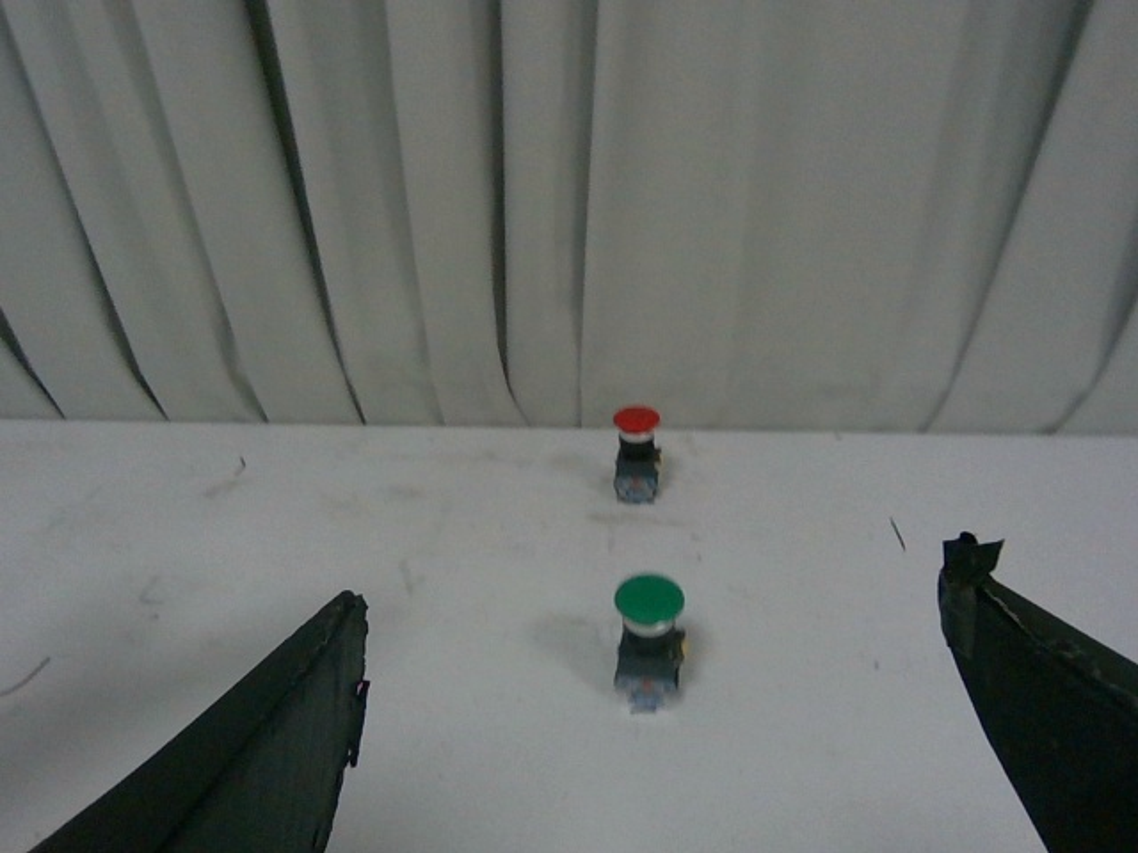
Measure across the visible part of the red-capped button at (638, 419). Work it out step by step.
Physical span: about 3.6 cm
Edge pixels: (614, 419), (658, 419)
Span in the image = 658 - 614 = 44 px
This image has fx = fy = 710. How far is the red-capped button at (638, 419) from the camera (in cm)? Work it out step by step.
Distance = focal length * physical span / span in the image = 710 * 3.6 / 44 = 58.1 cm
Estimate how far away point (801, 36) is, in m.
0.485
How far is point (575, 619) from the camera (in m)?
0.481
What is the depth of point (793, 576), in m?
0.506
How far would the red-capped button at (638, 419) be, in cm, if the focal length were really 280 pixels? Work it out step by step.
Distance = focal length * physical span / span in the image = 280 * 3.6 / 44 = 22.9 cm
